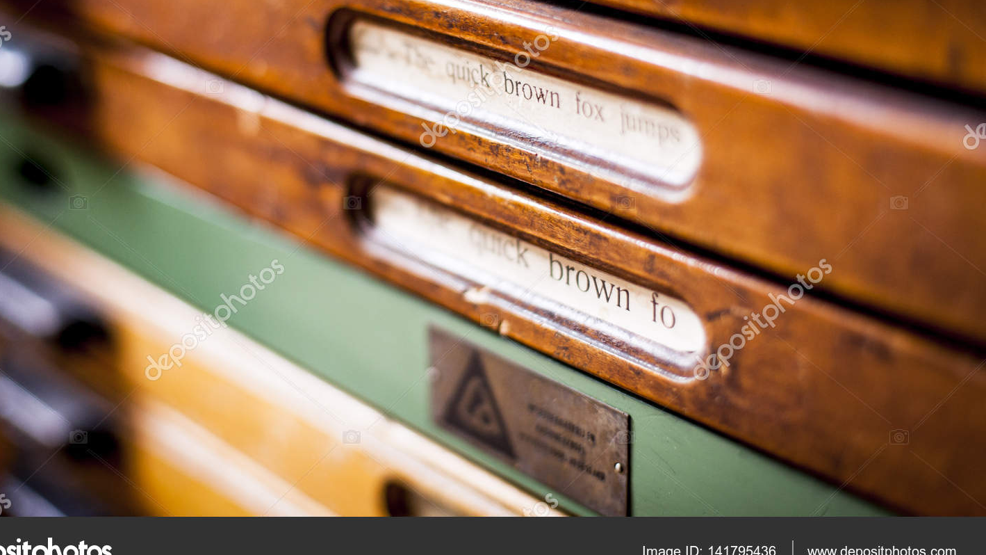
Which is more close to camera, the metal nameplate or the recessed drawer handle near (46, 412)? The metal nameplate
Estimate how far from the lens the wooden drawer near (755, 396) is. 42.3 cm
